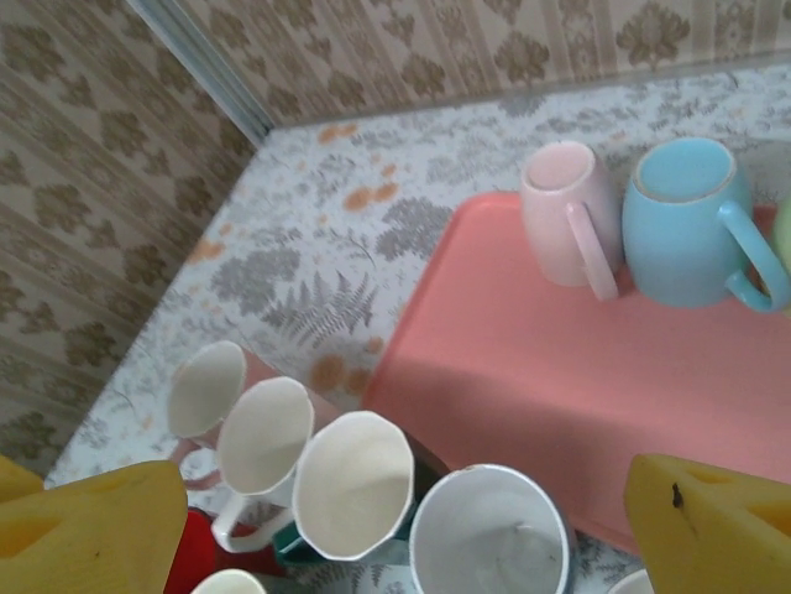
[request] Is the straight-line separation between the tray @ (507, 368) and the gripper's fingertips at most 40 centimetres? True or false?
[reply] true
[request] If the robot picked up the mug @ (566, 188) and carried it over to the tray @ (507, 368), would it move up or down in the image?
[reply] down
[request] Will the fingertips stop short of the mug if the gripper is pushed forward 20 centimetres? True or false?
[reply] true
[request] To align with the stationary gripper, must the mug move right? True or false?
[reply] false
